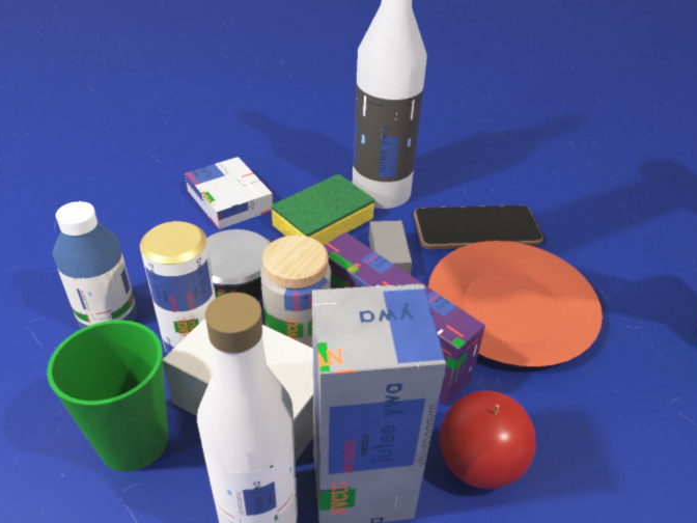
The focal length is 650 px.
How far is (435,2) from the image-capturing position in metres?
1.321

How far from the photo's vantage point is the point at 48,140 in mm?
892

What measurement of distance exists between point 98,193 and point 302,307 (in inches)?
14.54

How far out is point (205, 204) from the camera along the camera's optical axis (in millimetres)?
778

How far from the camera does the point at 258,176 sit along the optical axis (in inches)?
33.45

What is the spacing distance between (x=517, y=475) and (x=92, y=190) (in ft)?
1.965

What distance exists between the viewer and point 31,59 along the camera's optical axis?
1059 millimetres

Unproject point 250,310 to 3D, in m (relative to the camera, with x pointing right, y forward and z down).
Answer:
(-0.053, 0.362, 0.027)

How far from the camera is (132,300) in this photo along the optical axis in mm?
651

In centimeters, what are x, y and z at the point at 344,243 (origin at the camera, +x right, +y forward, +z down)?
(-0.3, 63.4, -1.8)

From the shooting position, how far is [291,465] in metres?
0.451

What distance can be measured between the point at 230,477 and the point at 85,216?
27.7 centimetres

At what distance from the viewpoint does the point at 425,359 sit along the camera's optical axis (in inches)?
15.13

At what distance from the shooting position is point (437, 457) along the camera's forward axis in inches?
21.88

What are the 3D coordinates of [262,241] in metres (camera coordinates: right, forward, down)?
(-0.091, 0.703, -0.022)
